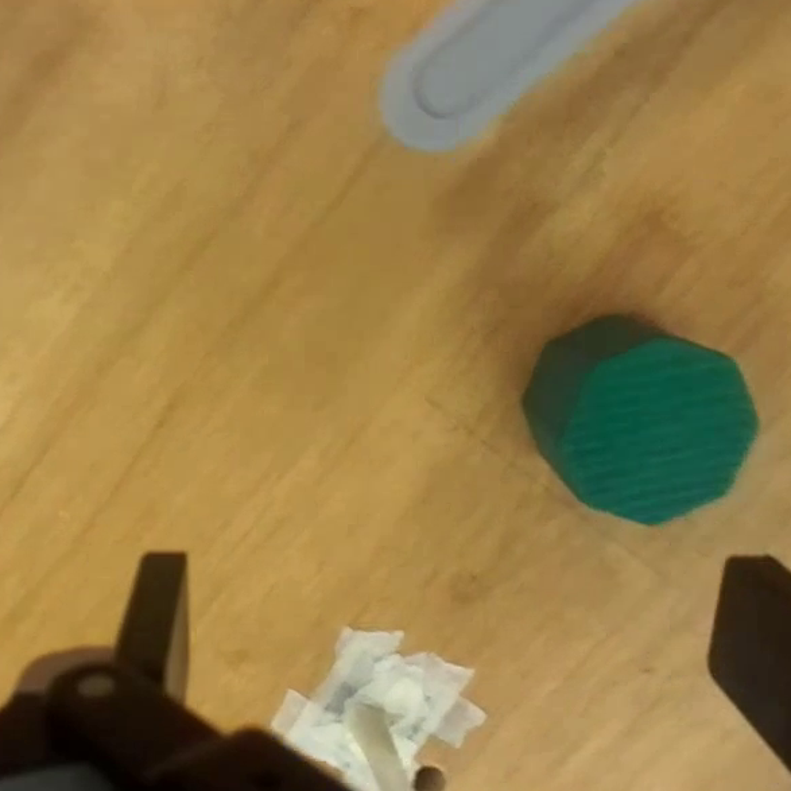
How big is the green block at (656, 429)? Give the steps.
Actual size ~ 4.7 cm
Opposite edges: (531, 379), (740, 463)
Size in pixels = sqrt((740 - 531)**2 + (463 - 379)**2) = 225 px
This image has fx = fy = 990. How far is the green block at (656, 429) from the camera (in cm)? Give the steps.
Distance = focal length * actual size / size in pixels = 990 * 4.7 / 225 = 20.7 cm
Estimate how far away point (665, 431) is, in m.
0.196
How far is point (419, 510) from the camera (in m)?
0.243
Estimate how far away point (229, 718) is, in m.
0.261
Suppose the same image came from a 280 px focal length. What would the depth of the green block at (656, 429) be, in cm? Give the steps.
Distance = focal length * actual size / size in pixels = 280 * 4.7 / 225 = 5.8 cm
